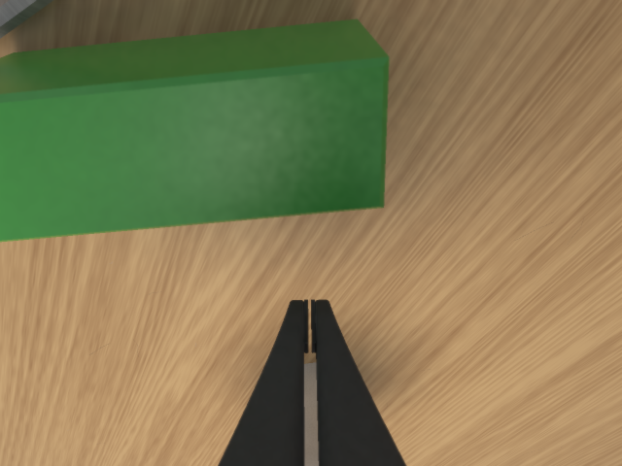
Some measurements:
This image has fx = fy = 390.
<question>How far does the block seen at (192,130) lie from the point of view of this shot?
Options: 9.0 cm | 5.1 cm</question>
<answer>9.0 cm</answer>
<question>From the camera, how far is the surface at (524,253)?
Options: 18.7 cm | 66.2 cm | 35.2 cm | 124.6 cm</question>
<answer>18.7 cm</answer>
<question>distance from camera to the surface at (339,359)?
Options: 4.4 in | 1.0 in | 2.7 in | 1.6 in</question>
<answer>4.4 in</answer>
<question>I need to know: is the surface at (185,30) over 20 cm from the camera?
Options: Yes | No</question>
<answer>No</answer>
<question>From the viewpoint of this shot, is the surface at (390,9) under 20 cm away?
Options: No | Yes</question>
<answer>Yes</answer>
